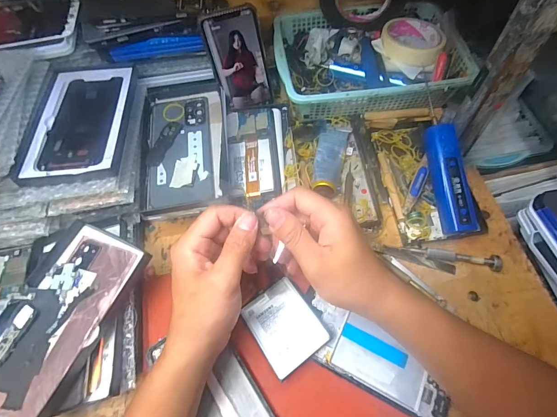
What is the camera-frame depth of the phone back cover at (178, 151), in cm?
41.0
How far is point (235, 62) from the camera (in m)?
0.465
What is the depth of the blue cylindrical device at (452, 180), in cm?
40.8
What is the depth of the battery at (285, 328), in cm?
34.5
